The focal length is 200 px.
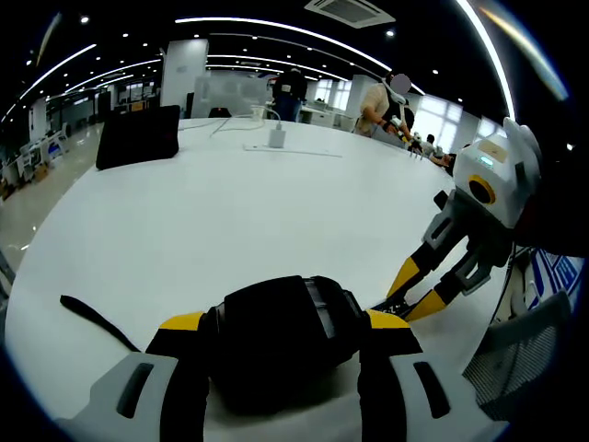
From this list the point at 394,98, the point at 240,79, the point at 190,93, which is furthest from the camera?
the point at 190,93

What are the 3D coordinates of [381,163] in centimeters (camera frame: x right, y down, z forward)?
(35.5, -23.8, 67.8)

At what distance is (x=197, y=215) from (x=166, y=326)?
186 mm

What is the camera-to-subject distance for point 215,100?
923 millimetres

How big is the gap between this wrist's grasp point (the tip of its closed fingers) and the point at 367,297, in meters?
0.11

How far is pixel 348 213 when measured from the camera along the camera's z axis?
313 mm

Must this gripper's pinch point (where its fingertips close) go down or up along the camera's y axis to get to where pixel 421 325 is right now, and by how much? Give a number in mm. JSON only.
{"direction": "down", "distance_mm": 54}

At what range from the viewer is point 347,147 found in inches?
29.59

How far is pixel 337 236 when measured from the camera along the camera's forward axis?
0.26 metres

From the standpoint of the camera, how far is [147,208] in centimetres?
22.7

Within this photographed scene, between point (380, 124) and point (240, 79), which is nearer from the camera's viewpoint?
point (240, 79)

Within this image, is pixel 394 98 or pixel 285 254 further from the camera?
pixel 394 98

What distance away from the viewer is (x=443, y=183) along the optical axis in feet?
2.58

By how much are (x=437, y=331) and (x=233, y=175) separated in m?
0.40

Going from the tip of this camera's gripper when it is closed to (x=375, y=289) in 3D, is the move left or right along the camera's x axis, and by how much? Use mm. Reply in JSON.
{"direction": "right", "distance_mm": 91}

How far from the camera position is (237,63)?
4.63 meters

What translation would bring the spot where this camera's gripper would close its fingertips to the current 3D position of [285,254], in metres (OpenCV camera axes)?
(-0.009, -0.025, 0.100)

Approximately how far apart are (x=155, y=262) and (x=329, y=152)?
598mm

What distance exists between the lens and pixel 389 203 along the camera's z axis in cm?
38.1

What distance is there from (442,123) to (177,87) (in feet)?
23.32

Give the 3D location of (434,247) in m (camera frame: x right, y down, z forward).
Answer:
(0.140, 0.022, 0.151)

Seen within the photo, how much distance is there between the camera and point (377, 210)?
0.34m

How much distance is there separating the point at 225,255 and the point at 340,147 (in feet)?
2.21

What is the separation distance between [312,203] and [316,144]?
452mm

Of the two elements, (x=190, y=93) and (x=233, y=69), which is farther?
(x=233, y=69)

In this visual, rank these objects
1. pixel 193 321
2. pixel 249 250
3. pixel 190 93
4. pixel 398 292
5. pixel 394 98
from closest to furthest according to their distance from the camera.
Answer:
1. pixel 193 321
2. pixel 398 292
3. pixel 249 250
4. pixel 394 98
5. pixel 190 93

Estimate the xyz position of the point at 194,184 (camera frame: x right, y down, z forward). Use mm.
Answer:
(-163, -67, 298)
